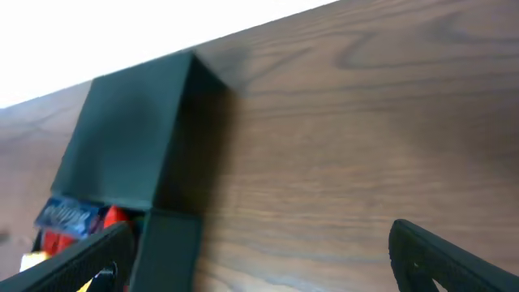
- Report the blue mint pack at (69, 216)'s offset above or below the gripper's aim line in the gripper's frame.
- Go 13.0 cm down.
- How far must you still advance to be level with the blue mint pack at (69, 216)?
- Looks like 16.7 cm.
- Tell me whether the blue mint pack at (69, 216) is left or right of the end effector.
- Going by the photo, left.
